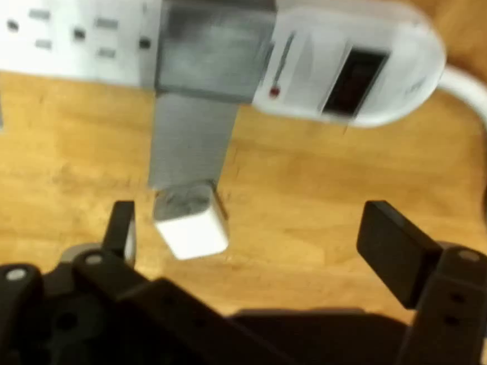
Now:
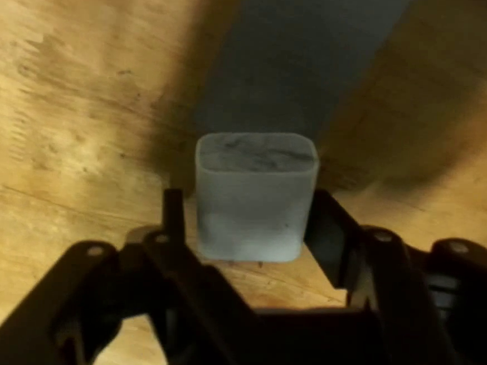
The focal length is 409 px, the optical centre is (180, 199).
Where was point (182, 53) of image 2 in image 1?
[131, 161]
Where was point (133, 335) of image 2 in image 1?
hidden
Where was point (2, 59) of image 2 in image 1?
[44, 179]
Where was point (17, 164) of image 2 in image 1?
[64, 222]
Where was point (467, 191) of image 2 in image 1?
[314, 193]
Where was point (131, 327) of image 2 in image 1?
hidden
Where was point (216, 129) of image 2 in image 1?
[162, 189]
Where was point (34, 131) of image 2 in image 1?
[68, 206]
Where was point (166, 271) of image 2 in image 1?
on the gripper
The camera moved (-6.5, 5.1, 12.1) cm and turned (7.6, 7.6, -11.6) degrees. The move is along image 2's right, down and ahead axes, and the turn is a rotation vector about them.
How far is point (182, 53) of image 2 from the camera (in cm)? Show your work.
Same point in image 1: (131, 161)
Lens distortion: small
Without the rotation = (131, 161) rotated by (-7.6, -7.6, 11.6) degrees = (79, 200)
Parallax in y = 200 - 53 = 147 px
Pixels from centre = 200 - 199 = 1 px
Depth = (focal length × move down - pixels from centre × move ahead) / parallax = (409 × 5.1 - 1 × 12.1) / 147 = (2085.9 - 12.1) / 147 = 2073.8 / 147 = 14.1 cm
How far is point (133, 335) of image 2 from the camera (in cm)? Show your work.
Same point in image 1: hidden, so can't triangulate
Depth by eye ≈ 24.9 cm
